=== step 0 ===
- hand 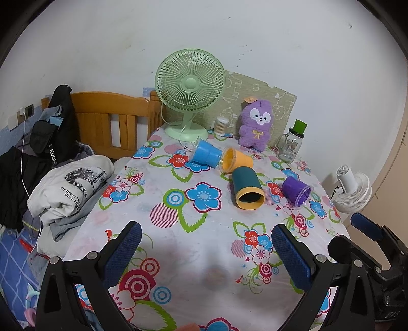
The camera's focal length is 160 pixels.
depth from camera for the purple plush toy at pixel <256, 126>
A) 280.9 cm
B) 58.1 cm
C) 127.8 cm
B)

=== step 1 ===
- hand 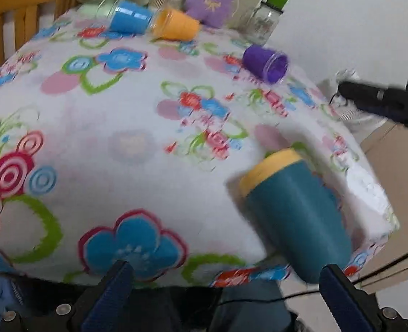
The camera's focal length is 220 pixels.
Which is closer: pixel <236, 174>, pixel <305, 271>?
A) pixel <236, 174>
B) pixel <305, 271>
B)

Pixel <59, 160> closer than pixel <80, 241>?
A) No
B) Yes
A)

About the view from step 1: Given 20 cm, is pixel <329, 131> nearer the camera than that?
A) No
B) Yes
A)

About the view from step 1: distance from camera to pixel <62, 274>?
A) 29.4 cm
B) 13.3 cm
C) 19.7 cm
B)

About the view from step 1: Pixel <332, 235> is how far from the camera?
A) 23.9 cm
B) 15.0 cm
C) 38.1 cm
B)

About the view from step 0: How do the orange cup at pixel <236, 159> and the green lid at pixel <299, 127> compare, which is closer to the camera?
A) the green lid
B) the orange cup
B)

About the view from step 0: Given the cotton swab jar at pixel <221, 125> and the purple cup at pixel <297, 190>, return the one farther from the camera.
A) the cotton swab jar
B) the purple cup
A)

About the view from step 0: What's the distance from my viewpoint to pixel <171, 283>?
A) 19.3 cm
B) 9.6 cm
A)

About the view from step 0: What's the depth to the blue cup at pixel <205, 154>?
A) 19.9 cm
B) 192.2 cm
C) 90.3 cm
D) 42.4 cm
D)

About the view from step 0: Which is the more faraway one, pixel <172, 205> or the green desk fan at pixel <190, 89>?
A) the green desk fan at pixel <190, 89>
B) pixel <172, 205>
A)

